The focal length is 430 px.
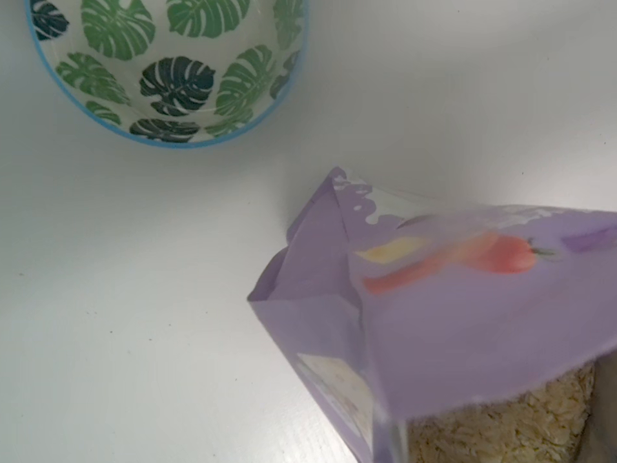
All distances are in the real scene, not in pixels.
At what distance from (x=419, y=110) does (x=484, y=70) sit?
0.050 m

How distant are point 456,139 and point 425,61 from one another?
0.050m

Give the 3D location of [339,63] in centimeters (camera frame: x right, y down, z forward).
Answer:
(2.1, -9.6, 27.0)

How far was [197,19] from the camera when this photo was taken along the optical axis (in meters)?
0.263

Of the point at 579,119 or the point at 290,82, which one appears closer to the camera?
the point at 290,82

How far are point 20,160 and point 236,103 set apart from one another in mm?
122

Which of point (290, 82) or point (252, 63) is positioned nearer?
point (290, 82)

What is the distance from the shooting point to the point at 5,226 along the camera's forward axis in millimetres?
274

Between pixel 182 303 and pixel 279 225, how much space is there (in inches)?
2.80

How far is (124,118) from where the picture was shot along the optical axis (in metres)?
0.224

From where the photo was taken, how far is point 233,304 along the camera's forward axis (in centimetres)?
27.2

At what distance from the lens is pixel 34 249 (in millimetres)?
273

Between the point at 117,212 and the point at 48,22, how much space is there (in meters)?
0.093

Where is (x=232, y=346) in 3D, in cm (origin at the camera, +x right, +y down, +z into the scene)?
(-4.3, 6.6, 27.2)

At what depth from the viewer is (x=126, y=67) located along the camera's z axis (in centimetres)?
25.6

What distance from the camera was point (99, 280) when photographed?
0.896 ft

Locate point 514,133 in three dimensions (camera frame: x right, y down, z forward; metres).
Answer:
(0.136, -0.060, 0.269)

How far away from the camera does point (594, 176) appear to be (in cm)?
26.9

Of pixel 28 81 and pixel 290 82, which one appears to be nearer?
pixel 290 82

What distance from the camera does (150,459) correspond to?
273 millimetres

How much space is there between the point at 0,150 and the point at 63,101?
1.63 inches
